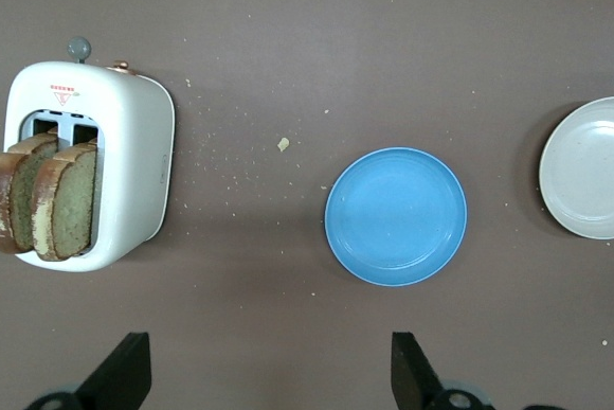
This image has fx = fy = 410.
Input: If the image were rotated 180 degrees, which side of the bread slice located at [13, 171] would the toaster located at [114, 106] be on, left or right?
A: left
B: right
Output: A
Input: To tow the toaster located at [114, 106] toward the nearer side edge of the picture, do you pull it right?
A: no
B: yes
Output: A
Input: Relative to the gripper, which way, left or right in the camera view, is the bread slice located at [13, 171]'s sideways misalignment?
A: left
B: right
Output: A
